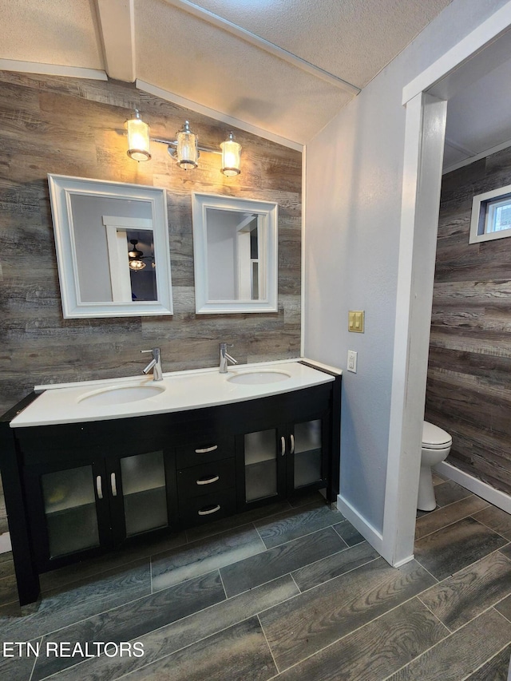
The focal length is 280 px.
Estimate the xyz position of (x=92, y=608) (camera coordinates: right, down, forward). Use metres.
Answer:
(-0.69, 1.13, 1.19)

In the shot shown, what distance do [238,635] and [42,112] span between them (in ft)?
8.02

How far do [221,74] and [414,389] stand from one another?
175 cm

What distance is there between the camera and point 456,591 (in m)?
1.23

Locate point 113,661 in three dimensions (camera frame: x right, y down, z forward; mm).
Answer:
(-508, 1151, 1008)

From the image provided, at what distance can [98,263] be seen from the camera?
1.49m

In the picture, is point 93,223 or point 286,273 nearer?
point 93,223

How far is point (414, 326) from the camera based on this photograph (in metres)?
1.20

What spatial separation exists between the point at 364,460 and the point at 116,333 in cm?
153

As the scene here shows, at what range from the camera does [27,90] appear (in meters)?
1.33

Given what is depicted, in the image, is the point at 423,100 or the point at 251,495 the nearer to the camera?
the point at 423,100

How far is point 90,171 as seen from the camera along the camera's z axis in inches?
56.9

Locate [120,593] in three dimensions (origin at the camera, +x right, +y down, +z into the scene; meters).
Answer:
(-0.60, 1.12, 1.25)

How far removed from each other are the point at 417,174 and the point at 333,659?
1837mm

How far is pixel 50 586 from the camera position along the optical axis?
1287 millimetres

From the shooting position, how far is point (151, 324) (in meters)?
1.63

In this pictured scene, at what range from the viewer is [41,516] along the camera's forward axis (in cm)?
115

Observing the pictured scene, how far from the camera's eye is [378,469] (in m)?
1.41

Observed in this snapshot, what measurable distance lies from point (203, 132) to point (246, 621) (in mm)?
2398

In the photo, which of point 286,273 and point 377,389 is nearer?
point 377,389

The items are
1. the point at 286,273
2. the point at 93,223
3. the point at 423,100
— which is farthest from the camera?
the point at 286,273

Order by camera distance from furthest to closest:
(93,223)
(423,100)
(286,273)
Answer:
(286,273), (93,223), (423,100)

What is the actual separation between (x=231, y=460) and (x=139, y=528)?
1.69 feet
